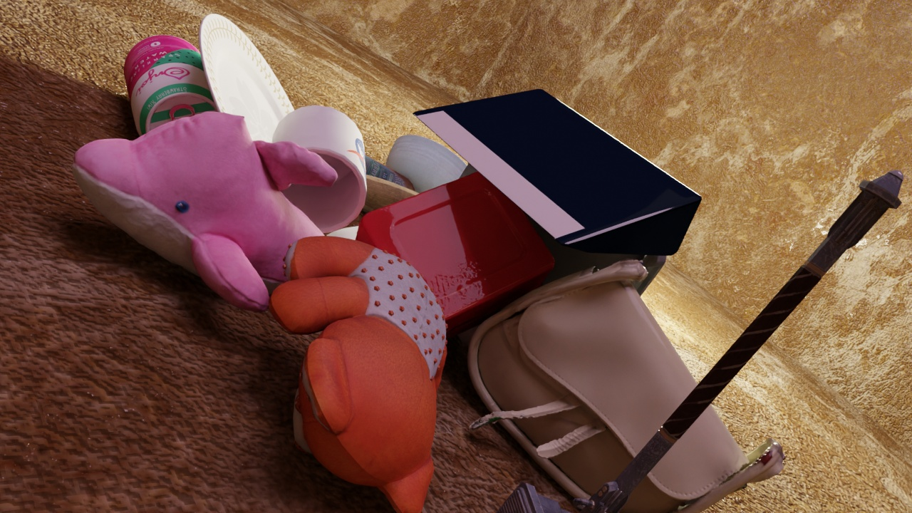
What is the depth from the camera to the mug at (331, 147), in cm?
63.6
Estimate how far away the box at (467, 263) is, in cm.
62.3
